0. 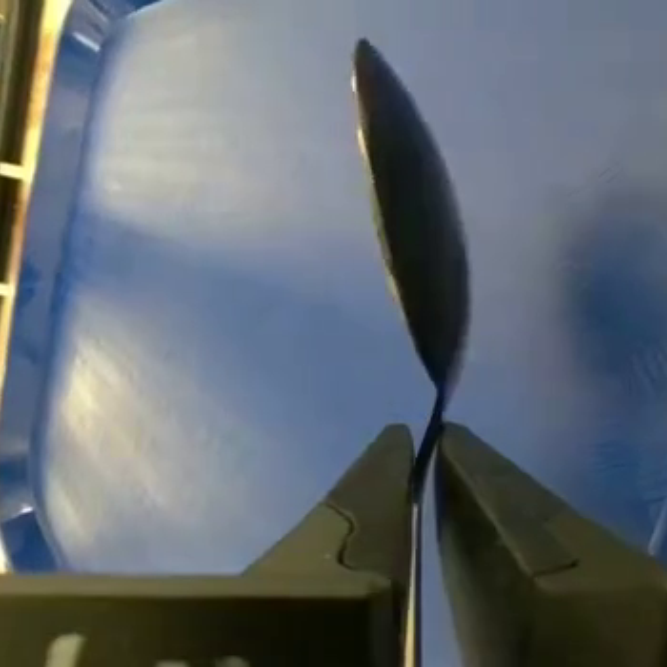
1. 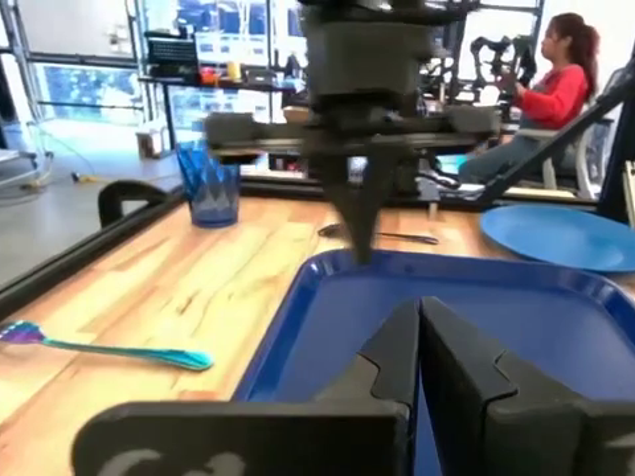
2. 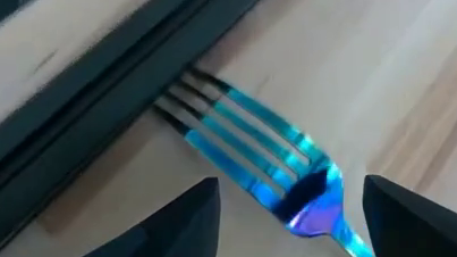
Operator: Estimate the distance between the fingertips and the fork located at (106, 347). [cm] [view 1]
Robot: approx. 33.8 cm
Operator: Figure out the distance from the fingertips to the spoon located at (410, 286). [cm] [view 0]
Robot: approx. 3.5 cm
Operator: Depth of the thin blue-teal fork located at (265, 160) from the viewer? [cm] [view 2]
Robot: approx. 10.7 cm
